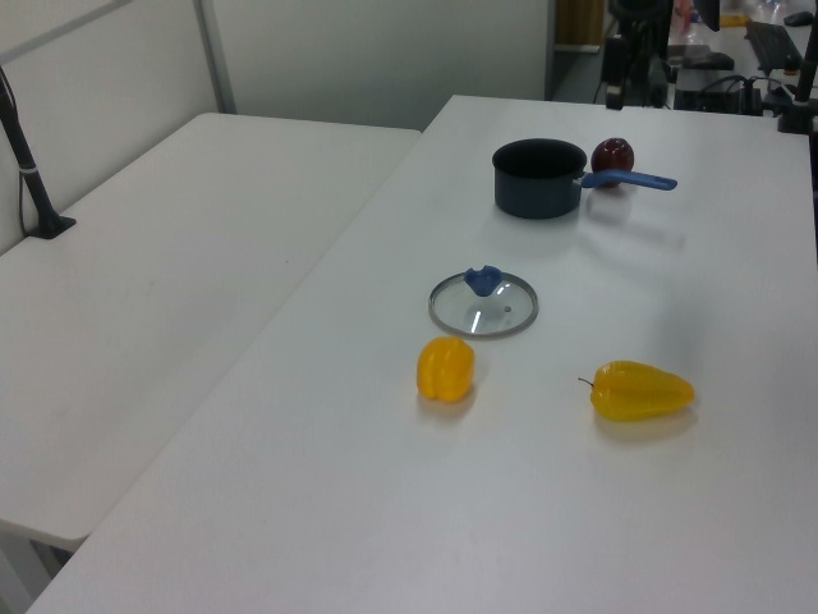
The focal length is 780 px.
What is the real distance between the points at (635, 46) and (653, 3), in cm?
5.7
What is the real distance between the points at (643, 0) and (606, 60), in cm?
8.0
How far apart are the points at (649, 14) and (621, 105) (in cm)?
11.6
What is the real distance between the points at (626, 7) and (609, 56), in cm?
6.2
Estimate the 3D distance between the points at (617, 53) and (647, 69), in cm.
12.9
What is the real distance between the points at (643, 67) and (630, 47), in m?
0.093
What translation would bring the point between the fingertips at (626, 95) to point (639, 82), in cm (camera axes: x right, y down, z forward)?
2.5, -2.5, 2.5
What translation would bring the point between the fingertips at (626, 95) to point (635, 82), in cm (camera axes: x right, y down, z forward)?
2.0, -2.5, 2.8
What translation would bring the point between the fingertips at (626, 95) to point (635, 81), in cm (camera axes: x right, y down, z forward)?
2.0, -2.7, 2.7
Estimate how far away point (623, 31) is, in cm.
98.3
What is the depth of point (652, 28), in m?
1.009
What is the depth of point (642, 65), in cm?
107.5
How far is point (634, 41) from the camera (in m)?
0.989
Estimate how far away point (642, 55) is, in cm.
106.8
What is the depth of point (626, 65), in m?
0.996
